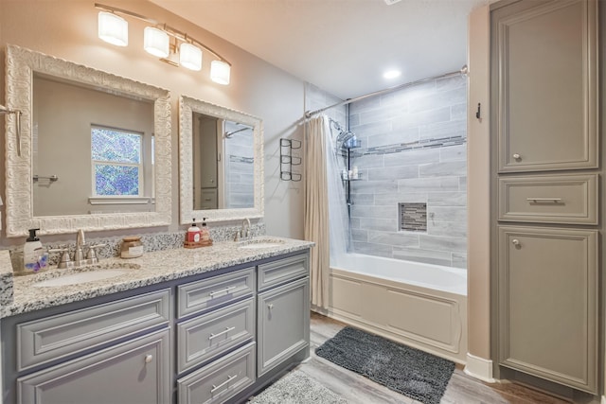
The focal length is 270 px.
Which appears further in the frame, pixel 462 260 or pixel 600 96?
pixel 462 260

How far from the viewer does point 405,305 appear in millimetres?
2299

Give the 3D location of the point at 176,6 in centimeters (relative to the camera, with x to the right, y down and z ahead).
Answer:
(-84, -130, 180)

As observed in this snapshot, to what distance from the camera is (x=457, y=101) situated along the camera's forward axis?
279cm

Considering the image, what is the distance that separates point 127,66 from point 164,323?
1519mm

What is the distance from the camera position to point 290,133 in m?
2.81

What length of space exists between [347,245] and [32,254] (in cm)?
281

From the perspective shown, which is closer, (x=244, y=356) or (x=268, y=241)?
(x=244, y=356)

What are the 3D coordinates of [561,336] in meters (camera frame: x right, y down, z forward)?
(1.54, 0.80, 1.63)

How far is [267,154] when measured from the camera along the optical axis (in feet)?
8.50

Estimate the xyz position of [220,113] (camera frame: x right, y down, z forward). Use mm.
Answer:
(-659, -708, 2166)

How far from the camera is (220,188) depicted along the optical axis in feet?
7.23

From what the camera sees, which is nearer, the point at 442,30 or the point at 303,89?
the point at 442,30

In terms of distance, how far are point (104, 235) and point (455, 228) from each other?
300 cm

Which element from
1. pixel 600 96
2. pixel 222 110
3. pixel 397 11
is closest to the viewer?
pixel 600 96

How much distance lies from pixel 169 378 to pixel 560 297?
2216 mm

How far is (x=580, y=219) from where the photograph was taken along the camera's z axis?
5.13 ft

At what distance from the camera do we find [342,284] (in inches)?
108

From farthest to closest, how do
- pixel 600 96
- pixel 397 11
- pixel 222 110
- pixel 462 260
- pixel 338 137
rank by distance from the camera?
pixel 338 137 > pixel 462 260 > pixel 222 110 > pixel 397 11 > pixel 600 96

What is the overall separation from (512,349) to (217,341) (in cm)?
187

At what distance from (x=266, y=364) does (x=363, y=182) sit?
2.40m

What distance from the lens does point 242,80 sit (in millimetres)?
2354

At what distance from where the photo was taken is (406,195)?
3.14 meters
